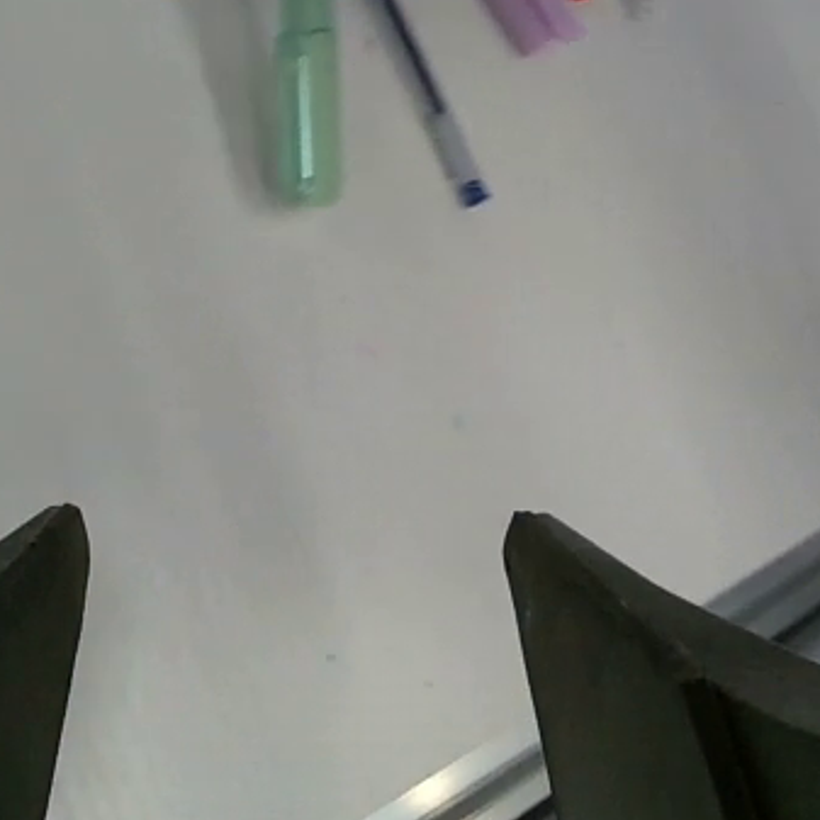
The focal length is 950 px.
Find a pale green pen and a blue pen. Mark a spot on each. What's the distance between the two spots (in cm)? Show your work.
Pale green pen: pixel (307, 35), depth ≈ 28.2 cm
Blue pen: pixel (453, 142), depth ≈ 33.4 cm
Difference across the image ≈ 5.3 cm
Depth difference = 33.4 - 28.2 = 5.2 cm
Total distance = sqrt(difference across the image^2 + depth difference^2) = sqrt(5.3^2 + 5.2^2) = 7.4 cm
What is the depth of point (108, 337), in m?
0.259
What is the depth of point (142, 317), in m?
0.265
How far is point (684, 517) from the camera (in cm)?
36.2
